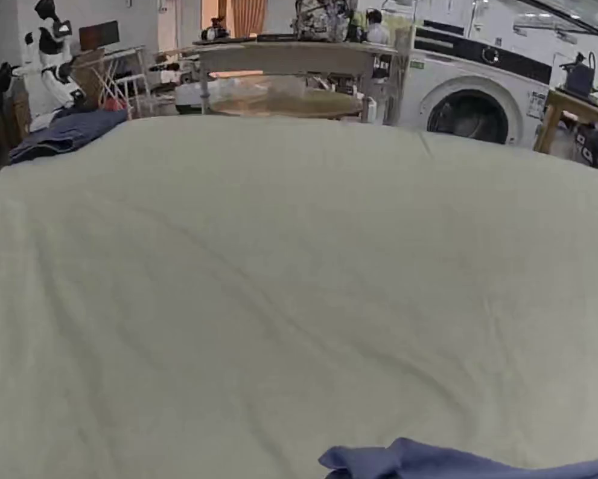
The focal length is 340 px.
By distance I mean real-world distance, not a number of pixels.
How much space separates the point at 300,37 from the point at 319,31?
0.100m

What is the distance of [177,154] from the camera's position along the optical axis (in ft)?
1.960

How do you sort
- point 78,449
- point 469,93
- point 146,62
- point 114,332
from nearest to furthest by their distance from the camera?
point 78,449, point 114,332, point 469,93, point 146,62

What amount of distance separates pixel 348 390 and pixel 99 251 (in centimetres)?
30.8

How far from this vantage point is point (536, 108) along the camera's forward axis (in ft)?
3.803

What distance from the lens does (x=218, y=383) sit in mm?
224

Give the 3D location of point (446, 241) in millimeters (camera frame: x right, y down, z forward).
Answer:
(172, -3, 381)

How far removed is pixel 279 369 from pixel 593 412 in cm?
26.7

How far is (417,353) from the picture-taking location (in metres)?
0.246

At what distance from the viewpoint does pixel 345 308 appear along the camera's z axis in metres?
0.286

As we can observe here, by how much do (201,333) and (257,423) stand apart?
0.299 ft

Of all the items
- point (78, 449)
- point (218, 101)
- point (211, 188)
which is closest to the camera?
point (78, 449)

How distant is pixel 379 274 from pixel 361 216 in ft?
0.361

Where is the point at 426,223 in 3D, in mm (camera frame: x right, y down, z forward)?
(157, -24, 411)

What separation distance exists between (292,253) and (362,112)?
1.421 meters

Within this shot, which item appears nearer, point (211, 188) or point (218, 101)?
point (211, 188)

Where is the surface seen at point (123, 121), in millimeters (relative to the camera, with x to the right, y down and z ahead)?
(-480, -340, 856)

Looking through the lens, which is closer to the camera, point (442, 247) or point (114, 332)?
point (114, 332)

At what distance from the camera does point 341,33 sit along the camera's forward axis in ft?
4.539

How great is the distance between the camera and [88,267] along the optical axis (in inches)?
13.06

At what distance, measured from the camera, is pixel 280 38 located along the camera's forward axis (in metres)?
1.329

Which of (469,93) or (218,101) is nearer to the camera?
(469,93)

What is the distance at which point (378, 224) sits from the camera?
0.404 meters
